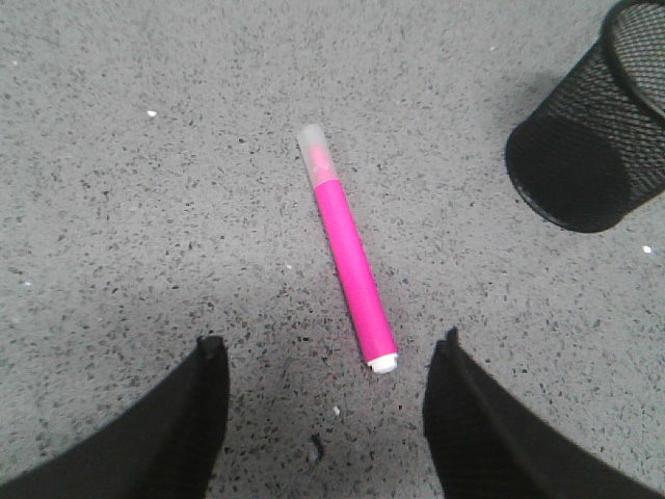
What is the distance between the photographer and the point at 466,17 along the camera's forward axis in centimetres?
36.2

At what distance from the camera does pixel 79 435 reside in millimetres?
206

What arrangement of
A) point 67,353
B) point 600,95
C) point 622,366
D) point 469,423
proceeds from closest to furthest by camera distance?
point 469,423 < point 67,353 < point 600,95 < point 622,366

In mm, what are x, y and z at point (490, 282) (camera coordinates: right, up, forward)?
(84, -29, 275)

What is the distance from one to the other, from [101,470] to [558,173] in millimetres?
272

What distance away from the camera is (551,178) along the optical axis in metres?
0.29

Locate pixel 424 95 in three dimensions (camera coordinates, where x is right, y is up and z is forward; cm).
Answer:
(5.7, 8.4, 32.2)

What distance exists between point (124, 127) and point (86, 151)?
2.2cm

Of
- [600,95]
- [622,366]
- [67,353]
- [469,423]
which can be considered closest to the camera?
[469,423]

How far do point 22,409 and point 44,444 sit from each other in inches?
0.66

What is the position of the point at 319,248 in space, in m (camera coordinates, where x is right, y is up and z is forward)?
(-0.007, -0.010, 0.263)

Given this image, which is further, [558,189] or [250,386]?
[558,189]

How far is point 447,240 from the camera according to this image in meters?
0.28

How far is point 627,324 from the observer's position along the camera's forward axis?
282 mm

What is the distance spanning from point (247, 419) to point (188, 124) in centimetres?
15.5

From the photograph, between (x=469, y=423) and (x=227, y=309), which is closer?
(x=469, y=423)

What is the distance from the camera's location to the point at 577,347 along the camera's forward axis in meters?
0.27

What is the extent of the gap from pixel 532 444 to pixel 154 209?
8.54 inches

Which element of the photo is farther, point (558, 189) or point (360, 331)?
point (558, 189)

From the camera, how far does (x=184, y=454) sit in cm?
7.9

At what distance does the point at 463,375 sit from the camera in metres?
0.09

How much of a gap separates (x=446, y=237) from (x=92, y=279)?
17.8 cm

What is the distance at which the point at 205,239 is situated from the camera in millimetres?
252
